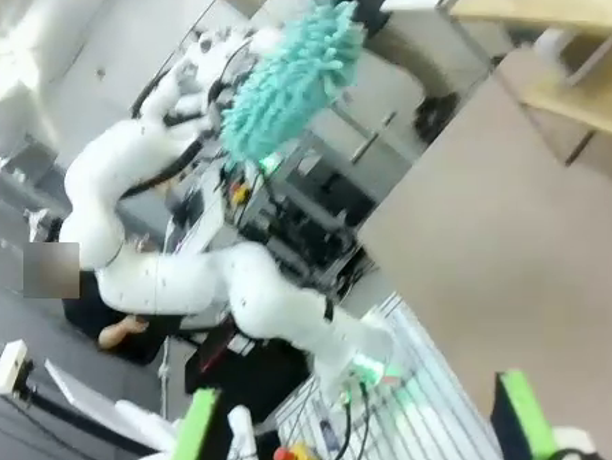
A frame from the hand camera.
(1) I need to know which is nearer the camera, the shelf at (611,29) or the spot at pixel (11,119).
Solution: The shelf at (611,29), I think.
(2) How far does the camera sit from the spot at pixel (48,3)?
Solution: Depth: 305.6 centimetres.
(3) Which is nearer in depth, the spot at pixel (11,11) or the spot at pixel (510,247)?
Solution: I'd say the spot at pixel (510,247).
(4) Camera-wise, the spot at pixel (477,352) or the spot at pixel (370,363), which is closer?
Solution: The spot at pixel (477,352) is closer.
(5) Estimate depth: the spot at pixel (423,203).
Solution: That's 105.5 centimetres.
